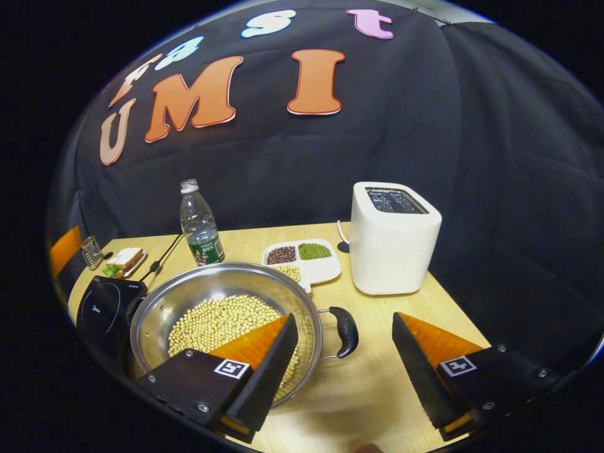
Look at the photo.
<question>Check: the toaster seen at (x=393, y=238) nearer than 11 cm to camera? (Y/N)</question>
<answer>N.</answer>
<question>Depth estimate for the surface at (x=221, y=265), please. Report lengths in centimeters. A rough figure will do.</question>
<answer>29</answer>
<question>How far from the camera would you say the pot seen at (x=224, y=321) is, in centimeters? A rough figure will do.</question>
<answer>25</answer>
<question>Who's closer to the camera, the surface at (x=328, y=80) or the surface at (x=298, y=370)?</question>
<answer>surface at (x=298, y=370)</answer>
